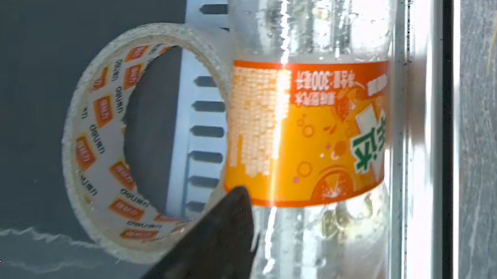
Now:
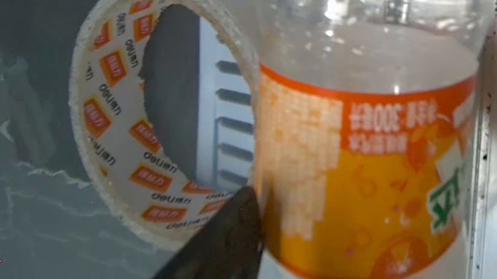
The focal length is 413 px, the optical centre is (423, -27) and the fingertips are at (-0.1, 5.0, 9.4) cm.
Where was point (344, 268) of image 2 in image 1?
[292, 193]
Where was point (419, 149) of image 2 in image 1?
[343, 104]
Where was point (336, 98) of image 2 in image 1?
[287, 69]
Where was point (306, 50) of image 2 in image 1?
[267, 43]
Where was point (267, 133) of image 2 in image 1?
[239, 107]
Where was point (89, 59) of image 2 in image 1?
[86, 99]
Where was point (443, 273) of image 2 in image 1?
[367, 210]
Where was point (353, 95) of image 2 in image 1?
[298, 66]
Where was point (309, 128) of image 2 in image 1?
[268, 92]
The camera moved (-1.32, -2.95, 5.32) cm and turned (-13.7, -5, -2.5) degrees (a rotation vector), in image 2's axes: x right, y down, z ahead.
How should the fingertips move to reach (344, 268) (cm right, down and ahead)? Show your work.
Match in image 1: (292, 193)
Lens distortion: small
Without the rotation = (292, 193) rotated by (13.7, 5, 2.5) degrees = (334, 71)
Disparity in y = 71 - 268 = -197 px
Pixels from centre = 71 - (-27) = 98 px
Depth = (focal length · move down - pixels from centre · move ahead) / disparity = (413 · (-2.95) - 98 · 5.32) / (-197) = (-1218.35 - 521.36) / (-197) = -1739.71 / (-197) = 8.8 cm
Right of the camera ≈ -1.7 cm
Down from the camera ≈ 5.9 cm
Offset = (right, down, depth) - fingertips = (-1.7, 5.9, 8.8) - (-0.1, 5.0, 9.4) = (-1.6, 0.9, -0.6) cm
Between the fingers? yes
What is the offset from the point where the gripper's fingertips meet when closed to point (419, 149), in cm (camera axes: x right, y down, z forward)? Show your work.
Match in image 1: (343, 104)
Lens distortion: small
Without the rotation = (343, 104) rotated by (13.7, 5, 2.5) degrees = (379, -2)
Disparity in y = -2 - 149 = -151 px
Pixels from centre = -2 - (-27) = 25 px
Depth = (focal length · move down - pixels from centre · move ahead) / disparity = (413 · (-2.95) - 25 · 5.32) / (-151) = (-1218.35 - 133) / (-151) = -1351.35 / (-151) = 8.9 cm
Right of the camera ≈ -0.1 cm
Down from the camera ≈ 3.6 cm
Offset = (right, down, depth) - fingertips = (-0.1, 3.6, 8.9) - (-0.1, 5.0, 9.4) = (0.0, -1.4, -0.5) cm
Between the fingers? maybe
